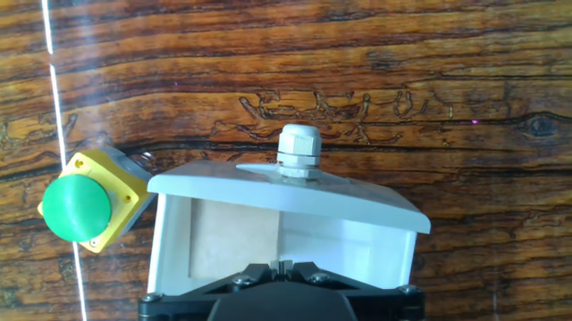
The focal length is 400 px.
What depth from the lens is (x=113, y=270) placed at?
44.5 centimetres

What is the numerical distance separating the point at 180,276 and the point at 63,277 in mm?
257

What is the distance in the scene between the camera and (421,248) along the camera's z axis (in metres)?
0.430

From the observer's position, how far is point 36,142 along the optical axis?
1.417 ft

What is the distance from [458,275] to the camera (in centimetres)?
43.1

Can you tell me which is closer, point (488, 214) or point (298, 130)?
point (298, 130)

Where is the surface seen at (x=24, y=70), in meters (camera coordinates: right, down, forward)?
(-0.277, -0.090, 0.424)

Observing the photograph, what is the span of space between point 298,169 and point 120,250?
0.284 metres

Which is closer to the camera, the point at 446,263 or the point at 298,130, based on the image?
the point at 298,130

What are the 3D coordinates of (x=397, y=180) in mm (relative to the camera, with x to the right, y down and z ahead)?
(113, 25, 423)

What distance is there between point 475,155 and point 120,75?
377 mm

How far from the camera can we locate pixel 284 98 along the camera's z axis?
16.46 inches

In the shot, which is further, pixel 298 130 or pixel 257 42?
pixel 257 42

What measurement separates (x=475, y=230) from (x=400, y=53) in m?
0.201

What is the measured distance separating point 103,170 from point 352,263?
0.235 m

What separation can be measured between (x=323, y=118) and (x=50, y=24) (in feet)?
0.975

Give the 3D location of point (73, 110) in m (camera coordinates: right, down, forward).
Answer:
(-0.226, -0.049, 0.427)

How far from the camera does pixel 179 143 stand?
0.427m

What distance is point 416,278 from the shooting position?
0.433 metres

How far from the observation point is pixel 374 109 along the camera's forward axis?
416mm

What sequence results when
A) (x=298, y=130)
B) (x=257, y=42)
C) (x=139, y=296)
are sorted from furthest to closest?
(x=139, y=296)
(x=257, y=42)
(x=298, y=130)

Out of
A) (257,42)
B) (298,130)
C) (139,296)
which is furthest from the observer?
(139,296)

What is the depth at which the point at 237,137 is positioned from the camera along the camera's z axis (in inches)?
16.70
